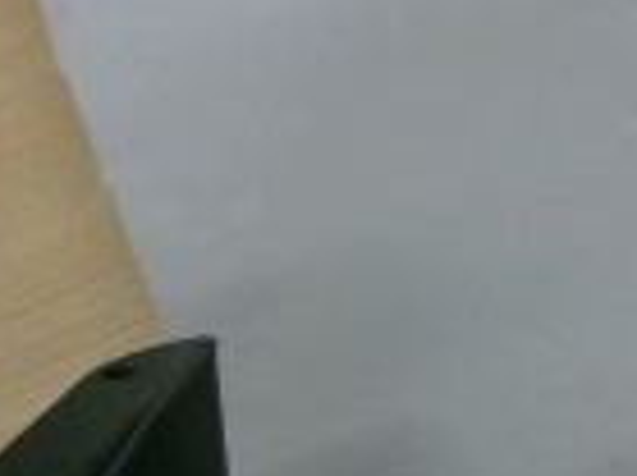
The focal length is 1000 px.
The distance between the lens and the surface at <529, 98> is 4.8 in.
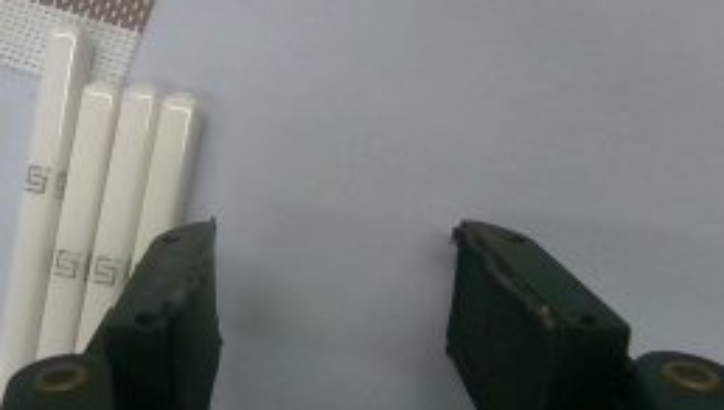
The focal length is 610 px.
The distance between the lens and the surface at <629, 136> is 4.6 in.
